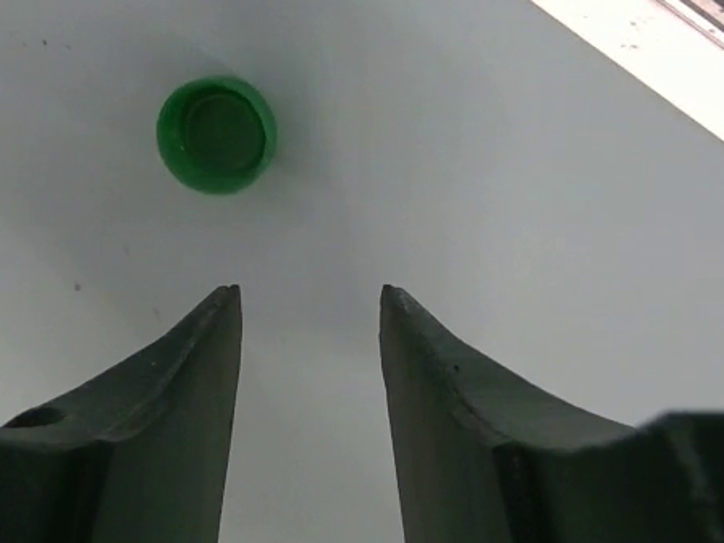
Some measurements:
The green cap has a depth from the camera of eighteen centimetres.
The width of the green cap is three centimetres.
